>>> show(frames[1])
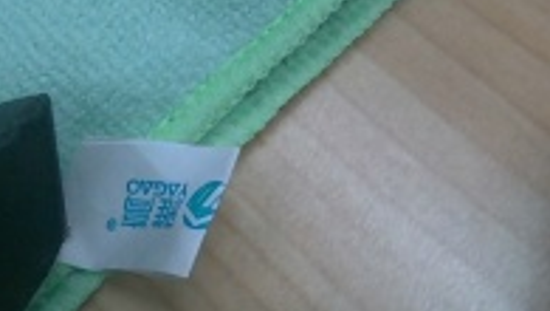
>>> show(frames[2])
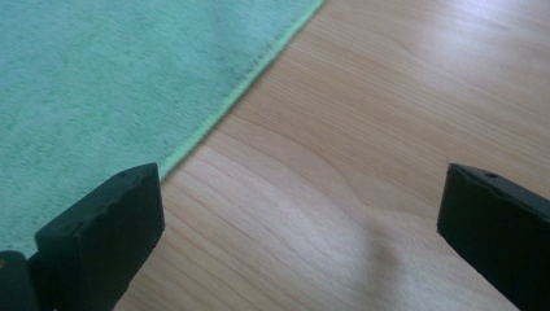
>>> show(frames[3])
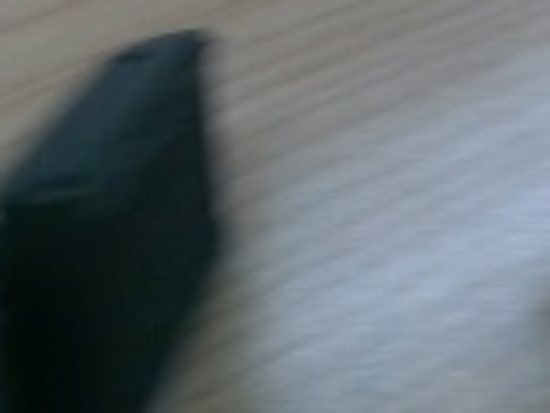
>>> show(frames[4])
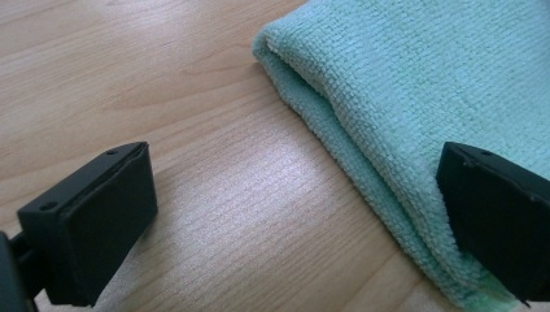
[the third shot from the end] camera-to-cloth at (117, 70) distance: 16 centimetres
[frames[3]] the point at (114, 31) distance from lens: 12 centimetres
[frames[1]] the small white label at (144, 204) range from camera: 10 centimetres
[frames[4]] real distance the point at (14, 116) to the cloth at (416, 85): 15 centimetres
